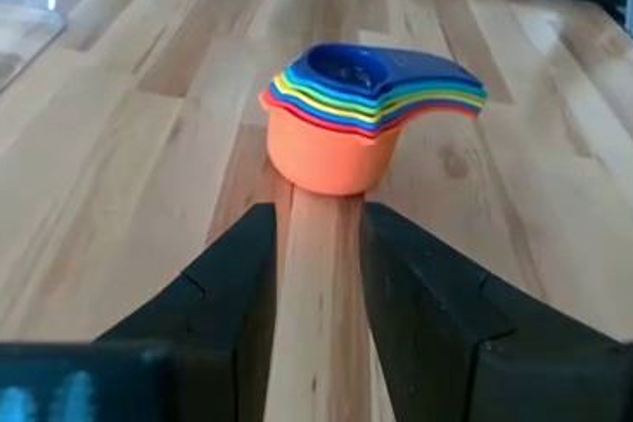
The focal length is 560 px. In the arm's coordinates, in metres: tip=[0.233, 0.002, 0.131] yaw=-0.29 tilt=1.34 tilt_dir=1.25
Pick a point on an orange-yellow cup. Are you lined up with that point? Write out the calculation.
Orange-yellow cup: pixel (332, 161)
Going straight down, the gripper lands: below the picture
Gap right in the picture ≈ 0.036 m
Gap up in the picture ≈ 0.177 m
Picture right, in the arm's axes = (cos(yaw), sin(yaw)) = (cos(-0.29), sin(-0.29)) = (0.958, -0.286)
Picture up, in the arm's axes = (-sin(yaw), cos(yaw)) = (0.286, 0.958)
Move = gap right × picture right + gap up × picture up = 0.036 × (0.958, -0.286) + 0.177 × (0.286, 0.958) = (0.085, 0.159) m
Target = tip + move = (0.233, 0.002) + (0.085, 0.159) = (0.318, 0.161) m
Distance to move = √(0.085² + 0.159²) = 0.180 m
Lined up (within 0.02 m)? 0.180 ≥ 0.02, so no
